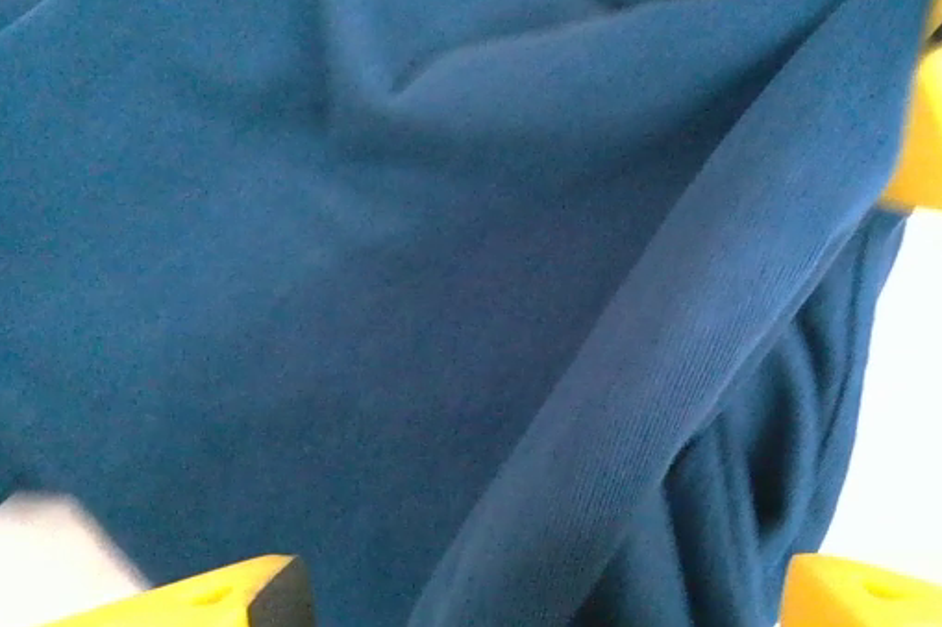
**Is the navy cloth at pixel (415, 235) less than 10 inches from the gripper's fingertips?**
Yep

